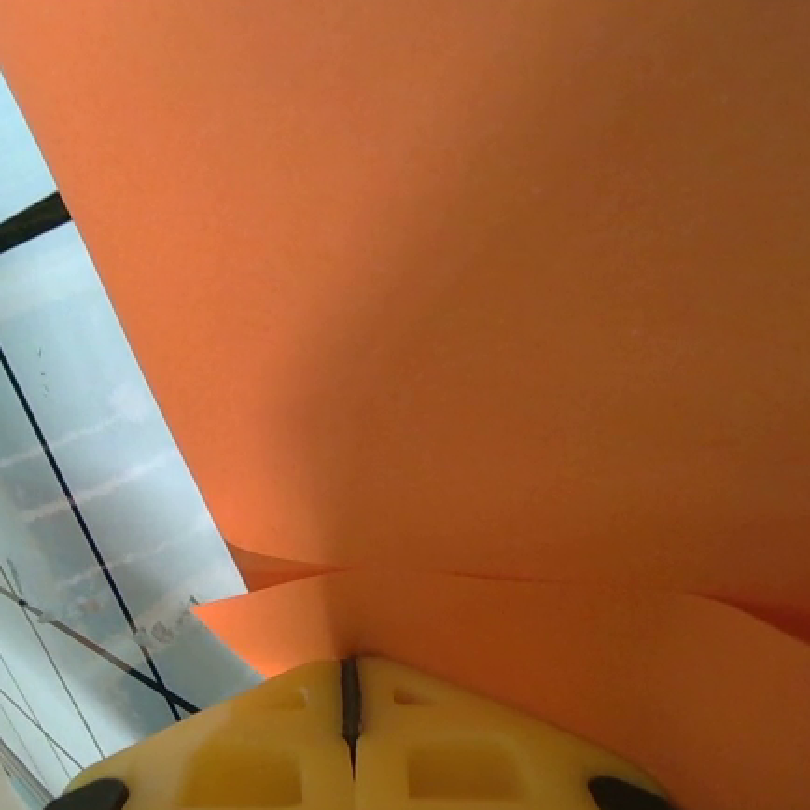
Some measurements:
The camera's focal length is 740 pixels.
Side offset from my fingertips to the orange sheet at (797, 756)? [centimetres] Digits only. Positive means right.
3.2

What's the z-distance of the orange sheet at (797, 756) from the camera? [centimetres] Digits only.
5.3

